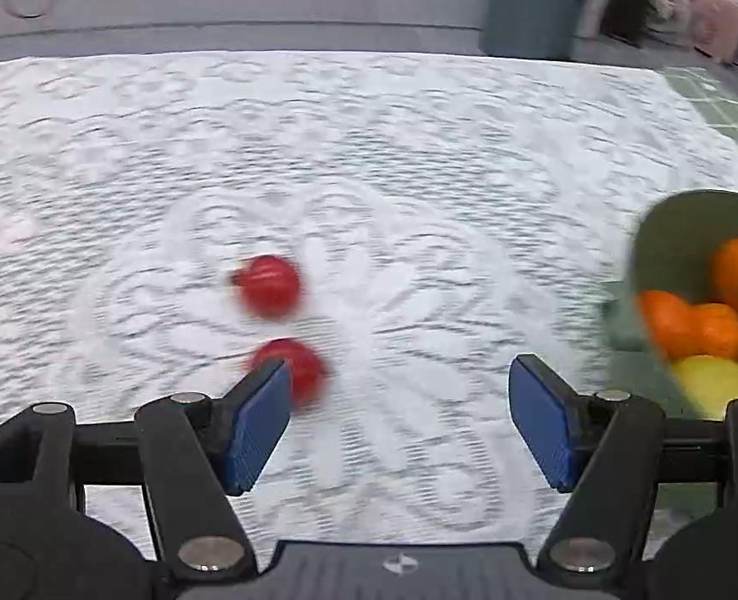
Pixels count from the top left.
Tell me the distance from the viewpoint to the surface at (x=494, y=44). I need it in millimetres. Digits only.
1553
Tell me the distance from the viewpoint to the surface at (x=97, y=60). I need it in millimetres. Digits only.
470
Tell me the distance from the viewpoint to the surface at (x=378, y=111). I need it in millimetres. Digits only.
468
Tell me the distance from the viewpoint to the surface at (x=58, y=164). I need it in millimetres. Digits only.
372
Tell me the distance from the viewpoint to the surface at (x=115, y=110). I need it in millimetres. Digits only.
422
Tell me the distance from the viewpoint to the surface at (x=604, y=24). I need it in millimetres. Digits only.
1784
